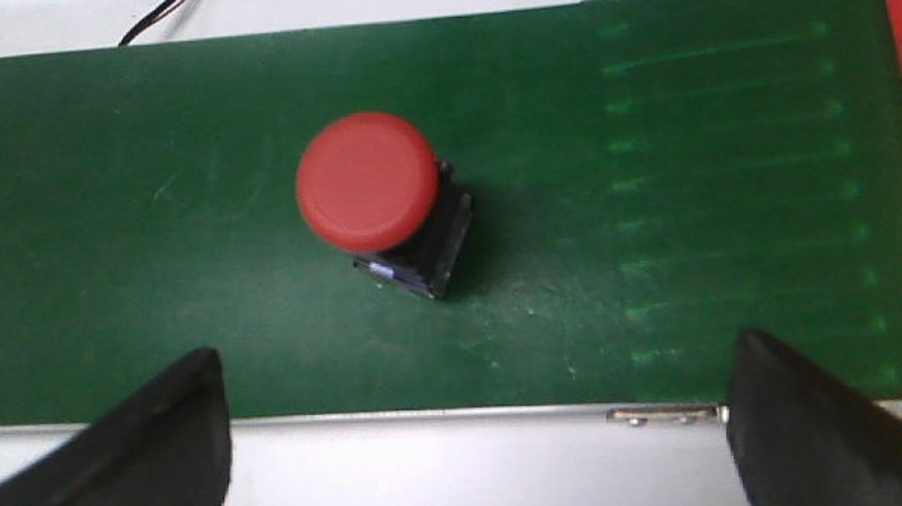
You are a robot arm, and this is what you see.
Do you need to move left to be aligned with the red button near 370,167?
yep
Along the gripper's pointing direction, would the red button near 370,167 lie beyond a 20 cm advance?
nope
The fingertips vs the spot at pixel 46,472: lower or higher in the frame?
higher
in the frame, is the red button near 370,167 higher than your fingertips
yep
